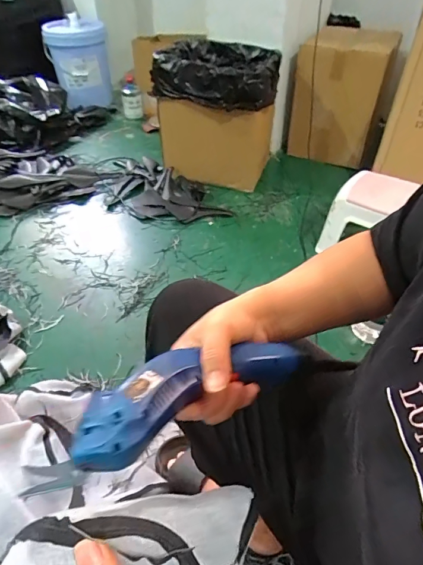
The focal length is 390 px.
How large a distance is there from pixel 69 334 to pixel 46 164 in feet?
2.71

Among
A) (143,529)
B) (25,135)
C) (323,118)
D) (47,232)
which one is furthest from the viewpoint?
(25,135)

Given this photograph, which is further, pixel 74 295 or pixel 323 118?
pixel 323 118

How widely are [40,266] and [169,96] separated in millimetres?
716

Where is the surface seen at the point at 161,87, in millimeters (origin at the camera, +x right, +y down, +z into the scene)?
(-171, -662, 1320)

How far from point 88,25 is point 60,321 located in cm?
174.8

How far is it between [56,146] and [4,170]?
403mm

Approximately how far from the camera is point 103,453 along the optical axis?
23.4cm

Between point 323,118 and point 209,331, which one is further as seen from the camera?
point 323,118

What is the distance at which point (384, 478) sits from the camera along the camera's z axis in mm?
238

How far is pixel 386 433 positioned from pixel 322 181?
1.36 meters

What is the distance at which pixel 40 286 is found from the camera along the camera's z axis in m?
1.11

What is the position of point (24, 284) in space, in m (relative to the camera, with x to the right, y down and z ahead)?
(-0.537, 0.006, 1.112)

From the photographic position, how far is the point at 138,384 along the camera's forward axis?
0.27 m

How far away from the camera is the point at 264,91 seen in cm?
122.4

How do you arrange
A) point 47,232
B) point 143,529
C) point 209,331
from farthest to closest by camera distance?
point 47,232, point 209,331, point 143,529

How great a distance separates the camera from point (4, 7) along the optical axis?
1.94 meters

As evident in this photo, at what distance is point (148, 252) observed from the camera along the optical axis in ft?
4.02

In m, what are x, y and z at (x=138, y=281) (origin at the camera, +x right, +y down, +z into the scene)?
(-0.210, -0.003, 1.117)

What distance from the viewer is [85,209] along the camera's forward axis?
1.41 metres

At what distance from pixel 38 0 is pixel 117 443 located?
2.40 metres

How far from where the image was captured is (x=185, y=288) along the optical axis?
0.52 meters

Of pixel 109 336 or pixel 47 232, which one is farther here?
pixel 47 232
